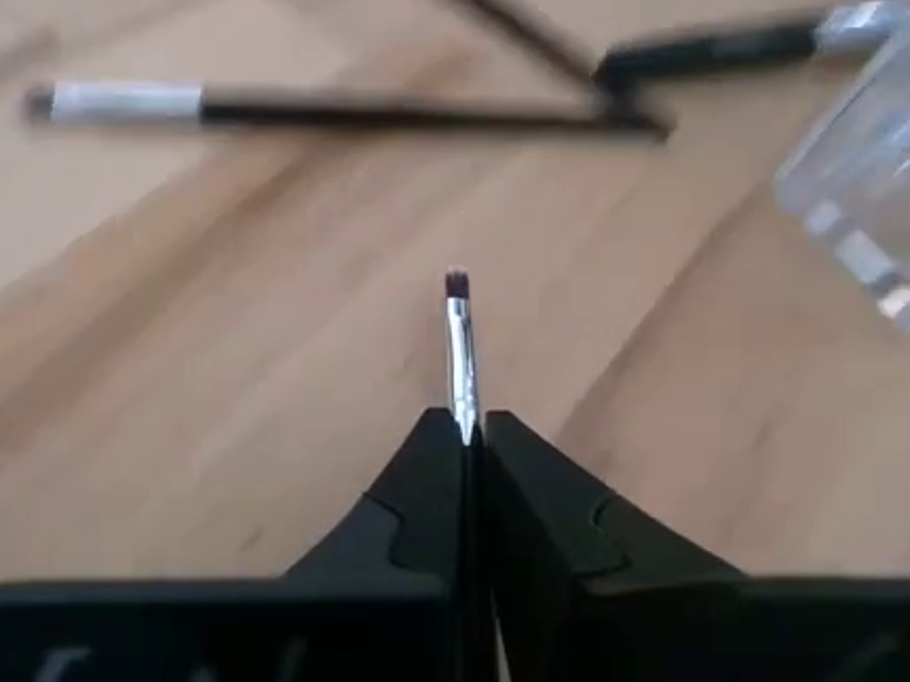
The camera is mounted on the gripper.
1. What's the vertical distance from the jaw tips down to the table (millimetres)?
Roughly 17 mm
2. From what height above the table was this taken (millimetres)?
Roughly 118 mm
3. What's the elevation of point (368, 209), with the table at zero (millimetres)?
Roughly 0 mm
